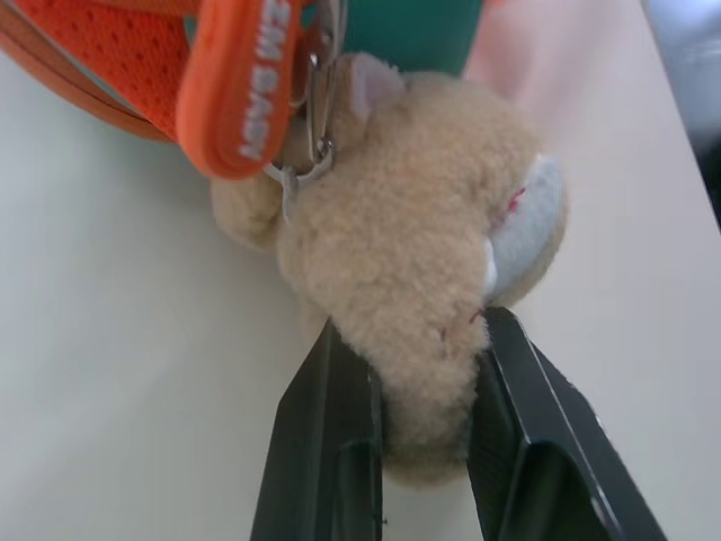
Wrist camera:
Question: Along the viewing direction, how far away is the spot at 266,237 (cm)? Use a full sentence.
Answer: The spot at 266,237 is at a depth of 10.0cm.

Question: The spot at 221,222 is it farther from camera than the spot at 358,162? Write 1 for yes and 0 for no.
Answer: 1

Question: Looking at this photo, what's the depth of the spot at 397,136 (cm)? Use a full sentence.
Answer: The camera sees the spot at 397,136 at a depth of 7.4cm.

Question: Checking: how far is the spot at 545,240 from the spot at 266,237 (cm)? Use a full sentence.
Answer: A straight line from the spot at 545,240 to the spot at 266,237 would be 5.9cm long.

Question: Could you work out the distance between the spot at 221,222 and the spot at 358,162 (cm)? Use a full sentence.
Answer: Between the spot at 221,222 and the spot at 358,162, the distance is 4.4cm.

